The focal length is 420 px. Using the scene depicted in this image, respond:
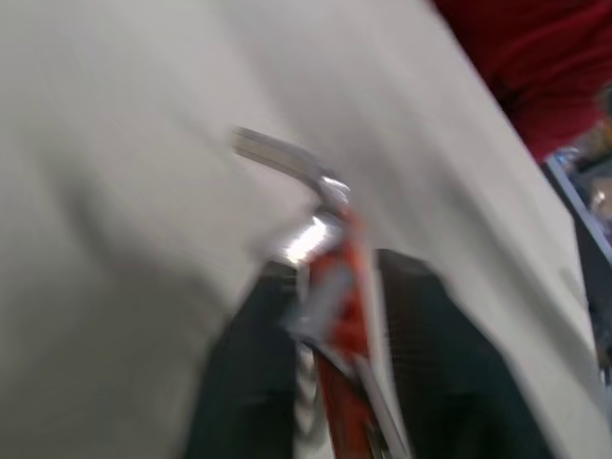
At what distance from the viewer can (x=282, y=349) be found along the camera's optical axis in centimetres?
6.5

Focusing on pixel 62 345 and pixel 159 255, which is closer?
pixel 62 345

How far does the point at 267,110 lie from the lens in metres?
0.17

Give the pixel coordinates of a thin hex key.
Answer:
(278, 155)

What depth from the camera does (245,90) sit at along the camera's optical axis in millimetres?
163

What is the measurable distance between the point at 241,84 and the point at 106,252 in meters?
0.09

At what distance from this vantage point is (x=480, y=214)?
314 millimetres

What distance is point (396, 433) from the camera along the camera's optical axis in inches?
3.06

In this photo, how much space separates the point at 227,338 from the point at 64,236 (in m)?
0.05

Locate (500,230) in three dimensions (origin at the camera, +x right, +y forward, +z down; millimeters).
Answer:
(156, 333, 1)

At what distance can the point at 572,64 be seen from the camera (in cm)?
58.4

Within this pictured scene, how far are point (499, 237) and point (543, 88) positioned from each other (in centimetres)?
41.1

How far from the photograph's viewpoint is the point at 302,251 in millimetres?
88

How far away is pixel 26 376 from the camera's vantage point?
0.248 feet

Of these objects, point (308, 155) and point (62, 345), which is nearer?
point (62, 345)

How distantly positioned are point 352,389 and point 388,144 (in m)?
0.19

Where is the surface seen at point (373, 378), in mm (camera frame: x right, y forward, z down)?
(13, 80, 29)
